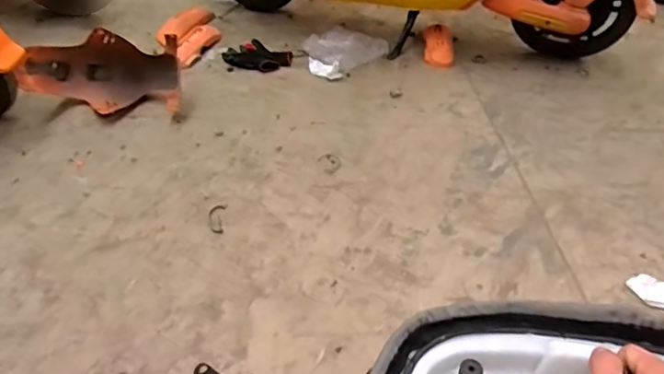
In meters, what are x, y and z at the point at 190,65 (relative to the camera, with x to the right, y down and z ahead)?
(-0.457, -0.391, 1.795)

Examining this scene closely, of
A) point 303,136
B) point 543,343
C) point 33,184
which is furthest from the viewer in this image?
point 303,136

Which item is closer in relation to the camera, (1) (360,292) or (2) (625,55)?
(1) (360,292)

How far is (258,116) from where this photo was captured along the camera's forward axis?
159.5cm

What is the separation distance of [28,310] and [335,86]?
3.482 ft

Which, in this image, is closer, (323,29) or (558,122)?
(558,122)

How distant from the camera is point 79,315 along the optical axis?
3.477 ft

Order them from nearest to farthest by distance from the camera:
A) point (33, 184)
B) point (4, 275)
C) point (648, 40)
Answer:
point (4, 275) → point (33, 184) → point (648, 40)

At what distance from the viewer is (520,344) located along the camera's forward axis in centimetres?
48.6

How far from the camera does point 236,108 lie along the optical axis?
1.630 metres

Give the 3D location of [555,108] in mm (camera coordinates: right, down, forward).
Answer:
(660, -232, 1636)

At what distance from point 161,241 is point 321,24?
44.58 inches

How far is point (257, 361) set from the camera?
100.8 centimetres

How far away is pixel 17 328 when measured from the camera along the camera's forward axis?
1.030 m

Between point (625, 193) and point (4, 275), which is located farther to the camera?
point (625, 193)

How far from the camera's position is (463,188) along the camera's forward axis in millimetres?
1370

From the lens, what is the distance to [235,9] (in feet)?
7.093

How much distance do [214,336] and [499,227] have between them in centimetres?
67.2

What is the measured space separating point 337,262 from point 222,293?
0.251m

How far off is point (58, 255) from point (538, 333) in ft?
3.338

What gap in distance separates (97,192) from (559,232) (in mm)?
1093

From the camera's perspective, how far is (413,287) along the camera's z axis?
113.4 centimetres

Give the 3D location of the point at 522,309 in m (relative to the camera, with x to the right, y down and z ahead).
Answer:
(0.168, 0.107, 0.487)
